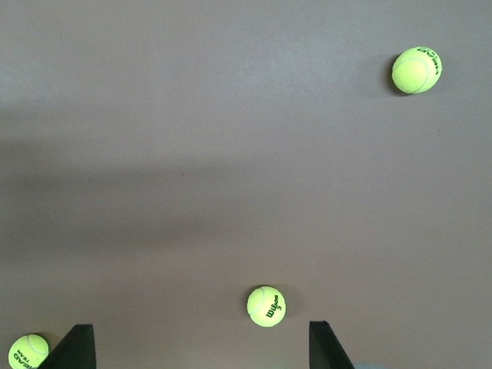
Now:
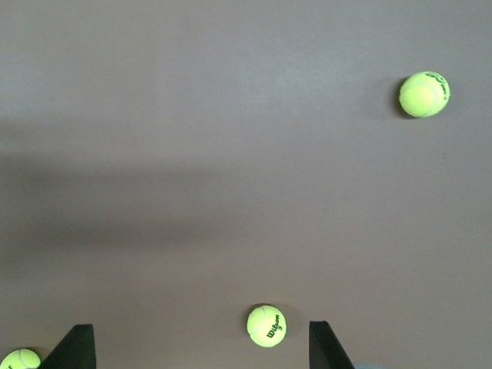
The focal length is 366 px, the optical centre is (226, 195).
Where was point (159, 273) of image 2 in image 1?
[160, 257]
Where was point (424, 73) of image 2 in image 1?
[416, 49]
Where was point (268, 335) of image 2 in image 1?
[267, 315]
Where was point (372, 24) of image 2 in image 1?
[362, 2]
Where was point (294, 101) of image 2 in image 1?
[286, 82]
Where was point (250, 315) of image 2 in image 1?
[249, 296]
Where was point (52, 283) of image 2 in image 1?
[56, 270]
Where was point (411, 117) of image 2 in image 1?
[404, 93]
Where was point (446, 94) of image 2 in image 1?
[438, 69]
